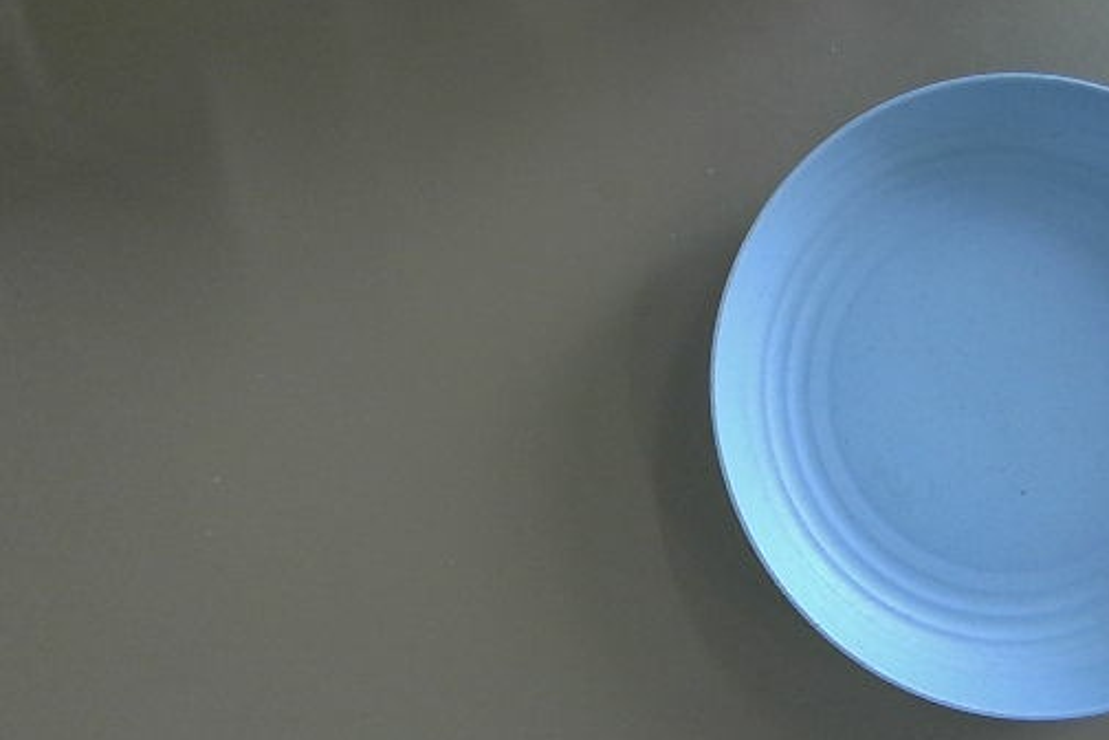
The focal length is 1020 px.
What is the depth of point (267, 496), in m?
0.363
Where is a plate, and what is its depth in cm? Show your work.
Position in the image: (1024, 377)
Opposite edges: (1026, 75), (1026, 716)
Apparent span = 716 - 75 = 641 px
Real span: about 22.5 cm
Distance = focal length * real span / apparent span = 1020 * 22.5 / 641 = 35.8 cm
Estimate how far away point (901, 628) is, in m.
0.359
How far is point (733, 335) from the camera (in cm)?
35.8
